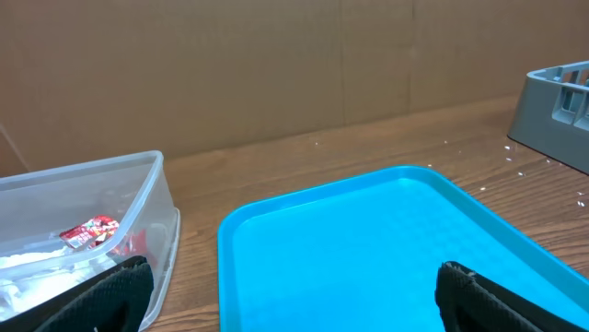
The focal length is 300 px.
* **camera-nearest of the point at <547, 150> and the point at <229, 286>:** point at <229, 286>
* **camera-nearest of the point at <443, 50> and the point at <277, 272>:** point at <277, 272>
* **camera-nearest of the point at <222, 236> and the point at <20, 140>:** point at <222, 236>
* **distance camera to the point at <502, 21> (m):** 0.597
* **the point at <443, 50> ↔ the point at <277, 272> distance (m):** 0.551
